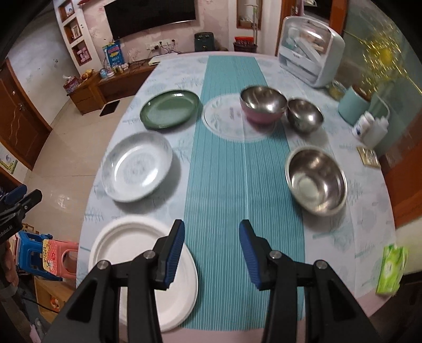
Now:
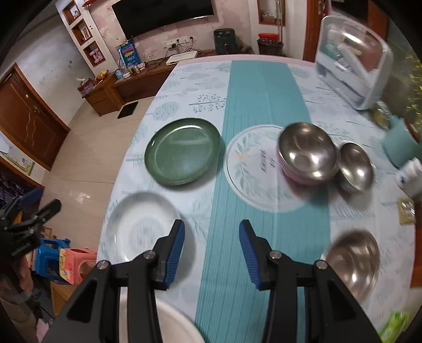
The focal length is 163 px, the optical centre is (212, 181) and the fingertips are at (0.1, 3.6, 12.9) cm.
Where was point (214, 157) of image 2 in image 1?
[194, 111]
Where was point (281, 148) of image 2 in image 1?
[243, 99]
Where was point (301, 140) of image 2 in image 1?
[258, 95]
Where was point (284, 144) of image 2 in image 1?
[246, 97]
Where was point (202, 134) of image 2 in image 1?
[185, 99]
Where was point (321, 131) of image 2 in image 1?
[272, 89]
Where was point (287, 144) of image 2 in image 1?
[248, 98]
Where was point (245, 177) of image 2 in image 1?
[219, 123]
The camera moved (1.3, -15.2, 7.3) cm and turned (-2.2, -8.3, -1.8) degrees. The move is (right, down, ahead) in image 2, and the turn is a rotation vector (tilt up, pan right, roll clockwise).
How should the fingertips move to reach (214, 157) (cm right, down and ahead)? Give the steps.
Match in image 1: (194, 111)
Lens distortion: too large to triangulate
Depth by eye ≈ 31.9 cm
Right of the camera = (x - centre x) × depth / focal length = (214 - 212) × 31.9 / 163 = 0.4 cm
Down from the camera = (y - centre y) × depth / focal length = (157 - 181) × 31.9 / 163 = -4.7 cm
Offset = (right, down, depth) - fingertips = (0.4, -4.7, 31.9) - (0.1, 3.6, 12.9) = (0.3, -8.3, 19.0) cm
Between the fingers? no
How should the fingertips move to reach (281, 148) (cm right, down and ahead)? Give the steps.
Match in image 1: (243, 99)
Lens distortion: too large to triangulate
Depth by eye ≈ 26.1 cm
Right of the camera ≈ 12.0 cm
Down from the camera ≈ -5.8 cm
Offset = (right, down, depth) - fingertips = (12.0, -5.8, 26.1) - (0.1, 3.6, 12.9) = (11.9, -9.4, 13.2) cm
Between the fingers? no
